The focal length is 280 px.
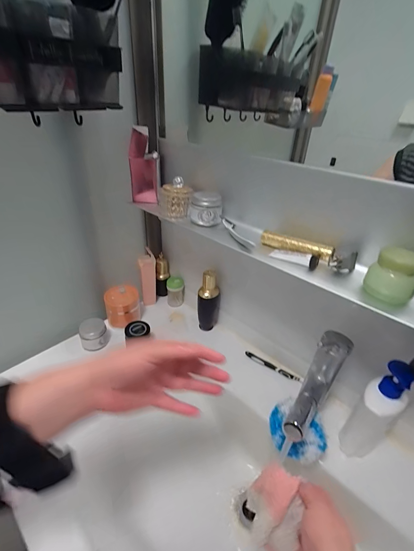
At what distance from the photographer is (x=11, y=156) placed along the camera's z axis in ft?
1.757

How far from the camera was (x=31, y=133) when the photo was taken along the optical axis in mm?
490

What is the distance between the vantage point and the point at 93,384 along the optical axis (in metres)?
0.273

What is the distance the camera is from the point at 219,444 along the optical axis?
23.04 inches

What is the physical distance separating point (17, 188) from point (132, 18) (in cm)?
42.6

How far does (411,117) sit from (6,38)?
168.3 centimetres

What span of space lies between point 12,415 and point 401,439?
0.598 meters

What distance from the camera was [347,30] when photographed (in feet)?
3.658

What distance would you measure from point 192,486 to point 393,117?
1741 mm

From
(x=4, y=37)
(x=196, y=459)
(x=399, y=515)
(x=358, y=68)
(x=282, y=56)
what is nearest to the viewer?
(x=4, y=37)

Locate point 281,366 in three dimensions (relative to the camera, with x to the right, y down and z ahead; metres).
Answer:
(0.169, 0.207, 0.628)

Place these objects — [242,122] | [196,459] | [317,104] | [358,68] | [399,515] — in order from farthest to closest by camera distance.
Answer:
[358,68]
[317,104]
[242,122]
[196,459]
[399,515]

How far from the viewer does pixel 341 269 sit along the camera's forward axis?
1.378 ft

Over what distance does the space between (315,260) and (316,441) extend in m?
0.274

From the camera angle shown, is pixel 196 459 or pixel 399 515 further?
pixel 196 459

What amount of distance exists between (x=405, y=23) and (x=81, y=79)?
1.404m

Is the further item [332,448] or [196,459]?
[196,459]

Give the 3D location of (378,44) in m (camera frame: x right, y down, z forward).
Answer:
(0.723, -0.975, 1.164)

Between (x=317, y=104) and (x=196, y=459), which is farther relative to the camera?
(x=317, y=104)

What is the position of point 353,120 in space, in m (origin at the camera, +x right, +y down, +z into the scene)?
(0.750, -0.794, 1.412)

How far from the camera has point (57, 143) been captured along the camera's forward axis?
1.734 ft

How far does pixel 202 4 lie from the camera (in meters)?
0.623

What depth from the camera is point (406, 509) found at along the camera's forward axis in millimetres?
442
